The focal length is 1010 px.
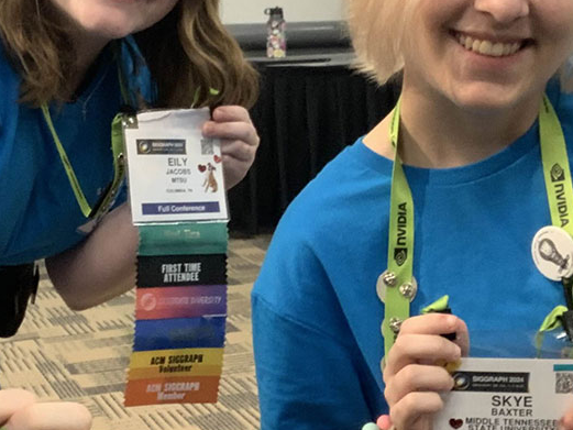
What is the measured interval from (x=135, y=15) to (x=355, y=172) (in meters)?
0.50

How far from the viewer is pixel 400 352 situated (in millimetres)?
1084

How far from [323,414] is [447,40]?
1.70 feet

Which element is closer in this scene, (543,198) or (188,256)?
(543,198)

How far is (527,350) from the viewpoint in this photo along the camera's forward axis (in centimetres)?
113

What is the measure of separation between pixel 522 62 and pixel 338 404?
0.51 m

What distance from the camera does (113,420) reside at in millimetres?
3343

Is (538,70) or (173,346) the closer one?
(538,70)

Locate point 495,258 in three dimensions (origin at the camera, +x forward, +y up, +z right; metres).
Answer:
(1.29, -0.06, 0.26)

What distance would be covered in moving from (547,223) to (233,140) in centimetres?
52

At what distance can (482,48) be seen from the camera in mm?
1270

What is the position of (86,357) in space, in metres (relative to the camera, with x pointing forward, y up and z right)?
(3.96, -0.57, -0.80)

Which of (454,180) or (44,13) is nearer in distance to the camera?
(454,180)

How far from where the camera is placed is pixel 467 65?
127 cm

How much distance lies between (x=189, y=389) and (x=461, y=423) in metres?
0.58

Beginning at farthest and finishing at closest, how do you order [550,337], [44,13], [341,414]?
[44,13], [341,414], [550,337]

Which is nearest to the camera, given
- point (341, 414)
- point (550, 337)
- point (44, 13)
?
point (550, 337)

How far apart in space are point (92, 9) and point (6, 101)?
21cm

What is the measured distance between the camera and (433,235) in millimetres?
1307

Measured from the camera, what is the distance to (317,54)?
5.97 metres

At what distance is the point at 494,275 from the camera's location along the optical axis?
1279 millimetres

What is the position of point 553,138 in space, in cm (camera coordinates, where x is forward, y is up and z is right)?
(133, 10, 34)

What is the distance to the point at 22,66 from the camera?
1.61m
